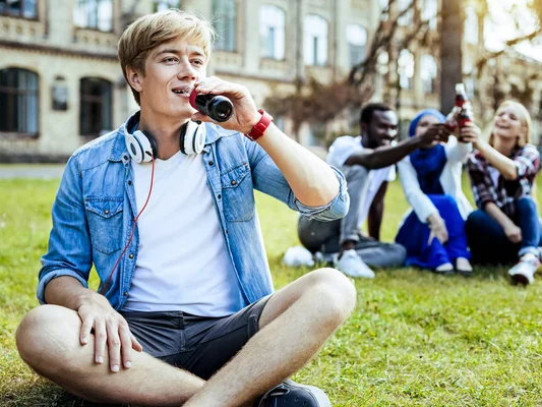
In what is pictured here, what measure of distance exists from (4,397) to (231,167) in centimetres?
144

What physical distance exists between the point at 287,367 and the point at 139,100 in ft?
4.60

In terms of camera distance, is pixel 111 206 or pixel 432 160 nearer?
pixel 111 206

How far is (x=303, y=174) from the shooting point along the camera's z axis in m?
2.77

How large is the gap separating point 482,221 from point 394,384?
3436mm

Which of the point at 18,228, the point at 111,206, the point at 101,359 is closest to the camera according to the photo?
the point at 101,359

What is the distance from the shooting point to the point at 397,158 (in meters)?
6.20

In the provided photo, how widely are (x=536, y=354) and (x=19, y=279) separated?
3933mm

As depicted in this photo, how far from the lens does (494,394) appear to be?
10.3ft

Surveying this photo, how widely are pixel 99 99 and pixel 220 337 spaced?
92.3ft

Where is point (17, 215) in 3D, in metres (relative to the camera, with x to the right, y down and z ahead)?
(-3.58, 0.17, 10.00)

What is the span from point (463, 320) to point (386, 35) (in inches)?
434

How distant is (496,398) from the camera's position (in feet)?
10.2

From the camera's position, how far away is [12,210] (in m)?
10.5

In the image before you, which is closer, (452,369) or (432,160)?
(452,369)

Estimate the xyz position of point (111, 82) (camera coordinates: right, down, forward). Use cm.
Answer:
(-672, -507, 2974)

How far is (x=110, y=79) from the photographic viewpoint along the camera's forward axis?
97.2 ft

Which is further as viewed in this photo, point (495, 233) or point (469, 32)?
point (469, 32)

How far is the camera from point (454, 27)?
1386 centimetres

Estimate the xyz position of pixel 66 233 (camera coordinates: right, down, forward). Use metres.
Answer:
(-0.86, 0.13, 2.97)

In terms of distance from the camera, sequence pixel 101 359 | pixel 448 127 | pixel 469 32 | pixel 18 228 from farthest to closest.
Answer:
pixel 469 32 → pixel 18 228 → pixel 448 127 → pixel 101 359

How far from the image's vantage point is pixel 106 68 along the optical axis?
1158 inches

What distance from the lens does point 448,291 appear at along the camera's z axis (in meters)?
5.49
